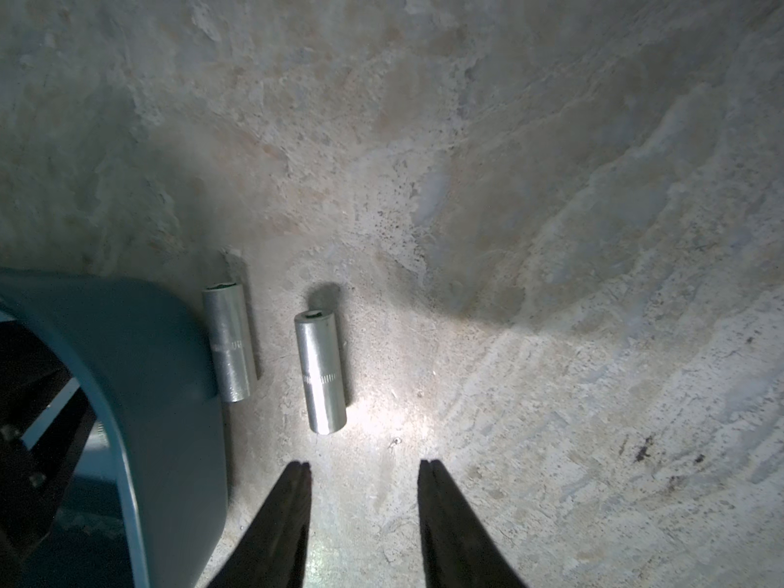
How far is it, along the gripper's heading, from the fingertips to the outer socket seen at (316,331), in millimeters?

46 mm.

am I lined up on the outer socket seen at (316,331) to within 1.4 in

Yes.

